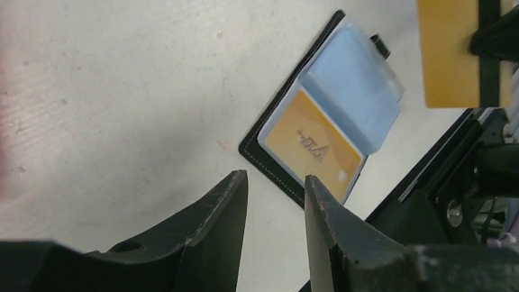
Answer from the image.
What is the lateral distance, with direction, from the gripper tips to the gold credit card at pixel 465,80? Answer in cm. 12.2cm to the right
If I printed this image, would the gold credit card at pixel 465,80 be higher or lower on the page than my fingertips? higher
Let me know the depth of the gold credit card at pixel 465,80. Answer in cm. 23.4cm
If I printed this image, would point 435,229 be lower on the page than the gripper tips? yes
